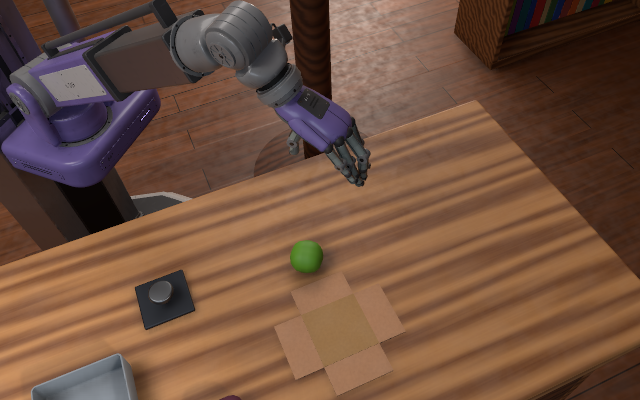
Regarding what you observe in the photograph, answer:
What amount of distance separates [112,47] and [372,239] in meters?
0.558

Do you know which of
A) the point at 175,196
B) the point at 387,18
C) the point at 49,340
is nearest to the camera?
the point at 49,340

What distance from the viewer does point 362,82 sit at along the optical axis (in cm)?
263.5

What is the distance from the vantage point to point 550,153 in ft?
7.587

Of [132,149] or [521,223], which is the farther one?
[132,149]

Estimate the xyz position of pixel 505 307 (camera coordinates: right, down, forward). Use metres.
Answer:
(0.319, 0.185, 0.928)

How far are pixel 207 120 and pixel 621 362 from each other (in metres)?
1.918

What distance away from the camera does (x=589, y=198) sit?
7.092 feet

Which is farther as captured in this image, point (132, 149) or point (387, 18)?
point (387, 18)

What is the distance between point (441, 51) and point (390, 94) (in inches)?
16.56

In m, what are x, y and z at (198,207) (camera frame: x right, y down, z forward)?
(-0.245, 0.015, 1.085)

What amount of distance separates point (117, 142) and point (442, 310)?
2.771ft

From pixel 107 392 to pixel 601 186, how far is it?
202.9 cm

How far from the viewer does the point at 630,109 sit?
245.1 centimetres

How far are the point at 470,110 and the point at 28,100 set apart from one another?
949 mm

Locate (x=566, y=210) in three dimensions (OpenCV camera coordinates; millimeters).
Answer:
(478, 20, 1044)

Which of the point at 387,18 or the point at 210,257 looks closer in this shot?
the point at 210,257

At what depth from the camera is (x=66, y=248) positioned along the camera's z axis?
103.8 cm

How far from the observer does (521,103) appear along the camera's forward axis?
2.503 metres

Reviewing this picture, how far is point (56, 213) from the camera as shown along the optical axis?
58.81 inches

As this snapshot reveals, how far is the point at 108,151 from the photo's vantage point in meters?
1.263

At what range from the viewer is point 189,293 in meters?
0.961

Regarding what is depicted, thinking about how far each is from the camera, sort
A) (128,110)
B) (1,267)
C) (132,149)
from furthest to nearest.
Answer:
1. (132,149)
2. (128,110)
3. (1,267)
